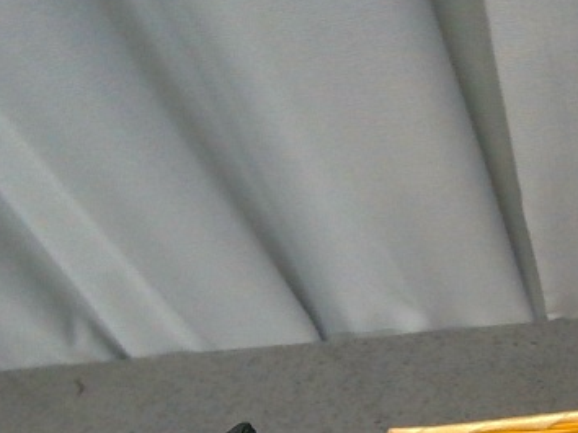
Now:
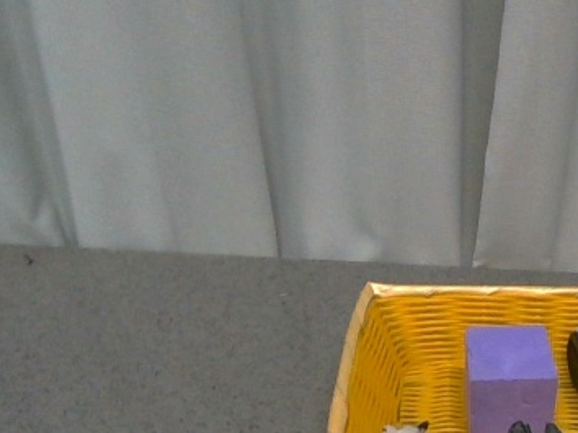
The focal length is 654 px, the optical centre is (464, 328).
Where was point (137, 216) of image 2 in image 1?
[162, 326]
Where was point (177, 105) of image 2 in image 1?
[142, 221]
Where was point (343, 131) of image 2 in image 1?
[341, 201]
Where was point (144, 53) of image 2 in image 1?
[82, 176]
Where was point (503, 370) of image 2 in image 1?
out of view
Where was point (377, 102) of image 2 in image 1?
[364, 167]
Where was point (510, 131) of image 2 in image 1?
[548, 175]
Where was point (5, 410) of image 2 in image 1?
out of view
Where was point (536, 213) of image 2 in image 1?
out of view
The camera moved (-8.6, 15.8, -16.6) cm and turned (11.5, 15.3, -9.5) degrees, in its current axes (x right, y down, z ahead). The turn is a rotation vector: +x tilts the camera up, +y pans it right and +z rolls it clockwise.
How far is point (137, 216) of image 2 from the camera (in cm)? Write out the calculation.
Same point in image 1: (162, 326)
Lens distortion: small
With the camera's turn undone = (162, 326) rotated by (-11.5, -15.3, 9.5) degrees = (-99, 394)
Shift in x = -99 − 137 = -236 px
Pixels from centre = -99 − 464 = -563 px
Depth = (focal length × move right − pixels from centre × move ahead) ÷ shift = (654 × (-8.6) − (-563) × (-16.6)) ÷ (-236) = (-5624.4 − 9345.8) ÷ (-236) = -14970.2 ÷ (-236) = 63.4 cm
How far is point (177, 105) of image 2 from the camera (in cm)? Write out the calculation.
Same point in image 1: (142, 221)
Lens distortion: small
With the camera's turn undone = (142, 221) rotated by (-11.5, -15.3, 9.5) degrees = (-86, 270)
Shift in x = -86 − 177 = -263 px
Pixels from centre = -86 − 464 = -550 px
Depth = (focal length × move right − pixels from centre × move ahead) ÷ shift = (654 × (-8.6) − (-550) × (-16.6)) ÷ (-263) = (-5624.4 − 9130) ÷ (-263) = -14754.4 ÷ (-263) = 56.1 cm
